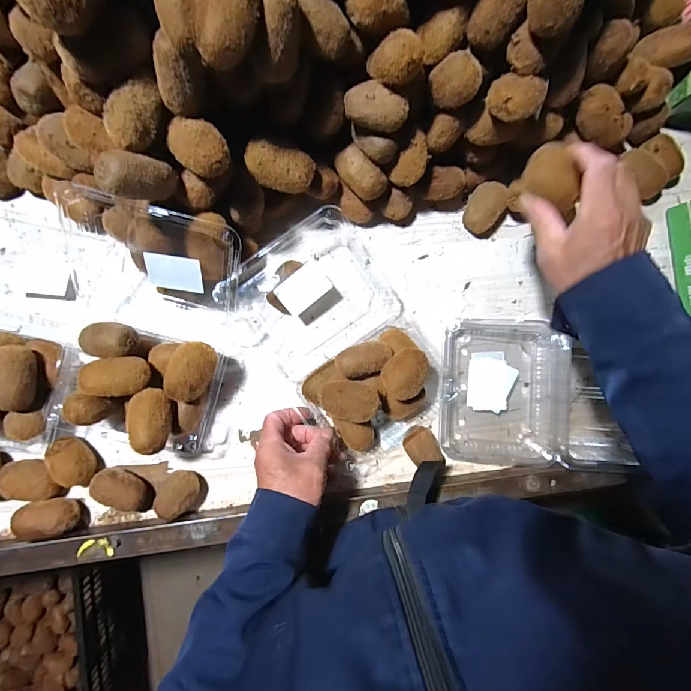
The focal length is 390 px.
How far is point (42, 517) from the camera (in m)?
0.413
